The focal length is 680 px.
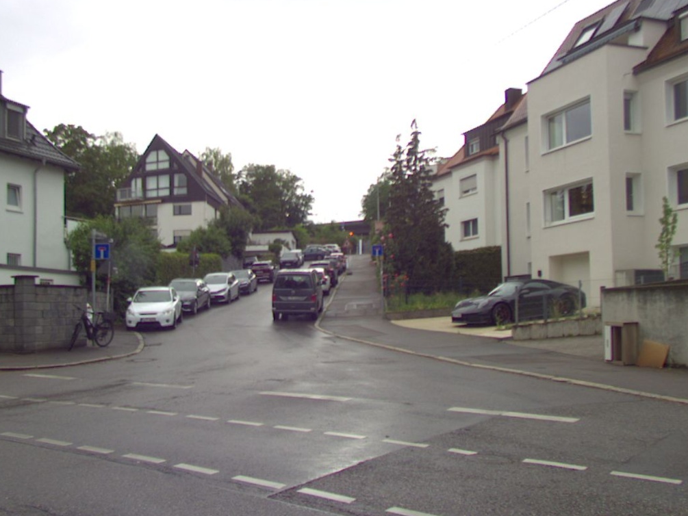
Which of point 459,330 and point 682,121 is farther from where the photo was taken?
point 682,121

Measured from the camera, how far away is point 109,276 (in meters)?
23.8

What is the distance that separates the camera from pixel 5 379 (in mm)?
12713

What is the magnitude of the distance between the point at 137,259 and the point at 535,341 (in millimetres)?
15720

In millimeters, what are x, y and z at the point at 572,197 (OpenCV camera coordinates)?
(9629, -2481, 30834)

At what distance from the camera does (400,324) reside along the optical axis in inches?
989

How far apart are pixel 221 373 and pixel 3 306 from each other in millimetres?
7466

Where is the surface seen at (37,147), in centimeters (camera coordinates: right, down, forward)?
(-1354, -479, 2899)

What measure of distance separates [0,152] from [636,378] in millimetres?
24647

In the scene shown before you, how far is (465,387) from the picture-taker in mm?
10665

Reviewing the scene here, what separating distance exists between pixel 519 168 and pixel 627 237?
8.17 metres

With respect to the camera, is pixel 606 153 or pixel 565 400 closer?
pixel 565 400

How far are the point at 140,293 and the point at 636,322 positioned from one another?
17426 millimetres

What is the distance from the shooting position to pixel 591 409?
849 cm

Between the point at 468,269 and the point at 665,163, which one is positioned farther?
the point at 468,269

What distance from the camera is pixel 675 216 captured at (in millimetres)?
23220

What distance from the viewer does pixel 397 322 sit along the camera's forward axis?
2610 cm

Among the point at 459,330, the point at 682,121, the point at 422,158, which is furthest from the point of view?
the point at 422,158

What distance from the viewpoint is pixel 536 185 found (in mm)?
30115

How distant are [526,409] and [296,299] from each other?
19.0 m

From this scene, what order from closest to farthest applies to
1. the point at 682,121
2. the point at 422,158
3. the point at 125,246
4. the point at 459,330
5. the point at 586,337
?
the point at 586,337, the point at 459,330, the point at 682,121, the point at 125,246, the point at 422,158

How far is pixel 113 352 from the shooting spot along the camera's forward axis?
17.6 metres

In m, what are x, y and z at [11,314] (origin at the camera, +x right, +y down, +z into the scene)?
(-8.45, 1.39, 16.43)
